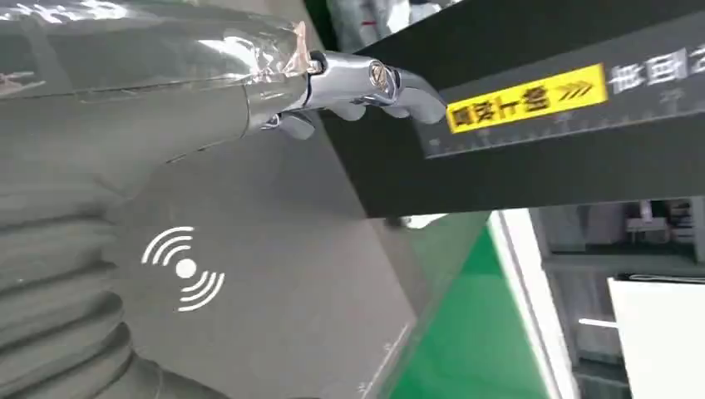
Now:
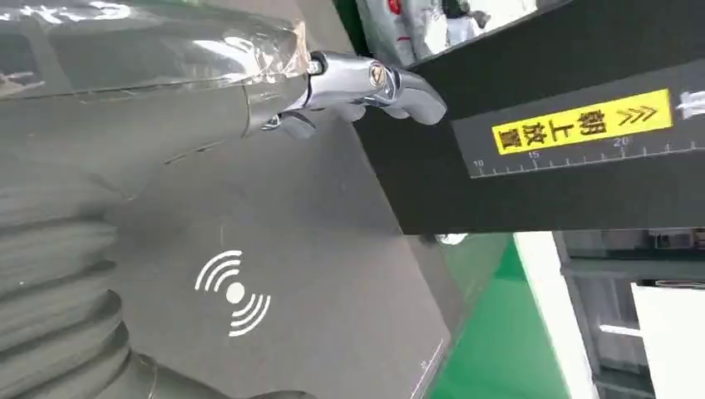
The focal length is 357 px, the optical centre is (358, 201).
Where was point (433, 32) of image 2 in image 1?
[395, 15]
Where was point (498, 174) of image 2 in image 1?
[452, 154]
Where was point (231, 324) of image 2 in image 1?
[180, 299]
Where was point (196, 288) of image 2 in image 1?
[144, 262]
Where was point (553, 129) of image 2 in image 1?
[500, 106]
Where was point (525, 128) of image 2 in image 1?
[475, 106]
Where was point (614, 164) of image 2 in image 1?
[557, 140]
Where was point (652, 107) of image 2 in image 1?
[588, 82]
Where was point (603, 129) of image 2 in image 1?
[545, 105]
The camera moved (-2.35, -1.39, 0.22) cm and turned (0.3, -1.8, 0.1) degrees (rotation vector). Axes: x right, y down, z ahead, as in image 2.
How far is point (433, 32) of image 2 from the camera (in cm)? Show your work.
Match in image 1: (395, 15)
Lens distortion: small
Corrected for the turn = (395, 15) rotated by (-0.3, 1.8, -0.1) degrees = (406, 17)
Shift in x = 406 - 433 = -27 px
Pixels from centre = 406 - 358 = 48 px
Depth = (focal length * move right - pixels from centre * move ahead) / shift = (357 * (-2.35) - 48 * 0.22) / (-27) = (-838.95 - 10.56) / (-27) = -849.51 / (-27) = 31.5 cm
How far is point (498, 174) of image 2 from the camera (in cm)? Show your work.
Match in image 1: (452, 154)
Lens distortion: small
Corrected for the turn = (452, 154) rotated by (-0.3, 1.8, -0.1) degrees = (464, 155)
Shift in x = 464 - 498 = -34 px
Pixels from centre = 464 - 358 = 106 px
Depth = (focal length * move right - pixels from centre * move ahead) / shift = (357 * (-2.35) - 106 * 0.22) / (-34) = (-838.95 - 23.32) / (-34) = -862.27 / (-34) = 25.4 cm
